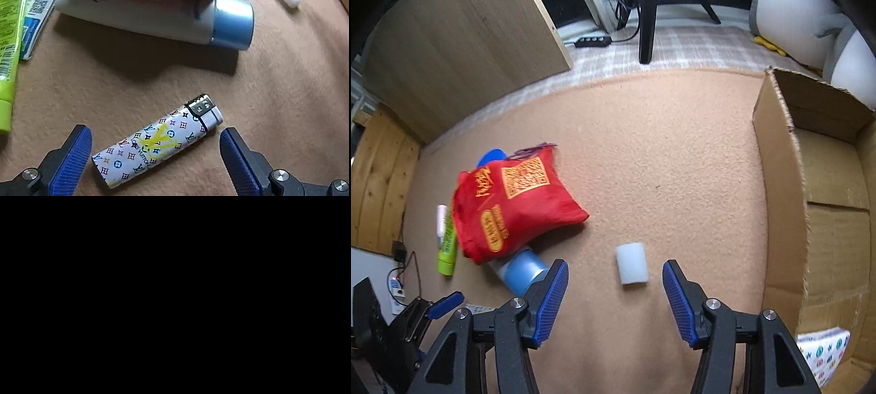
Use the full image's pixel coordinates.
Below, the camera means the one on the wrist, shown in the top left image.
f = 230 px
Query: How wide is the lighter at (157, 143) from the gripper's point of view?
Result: To fit around the lighter at (157, 143), the fingers should spread 2.3 cm.
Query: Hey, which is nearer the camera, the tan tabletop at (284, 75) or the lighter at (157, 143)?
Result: Comparing how far the tan tabletop at (284, 75) and the lighter at (157, 143) are from the camera, the nearer is the lighter.
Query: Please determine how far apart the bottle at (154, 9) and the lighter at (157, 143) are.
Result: The estimated distance from the lighter at (157, 143) to the bottle at (154, 9) is 8.3 cm.
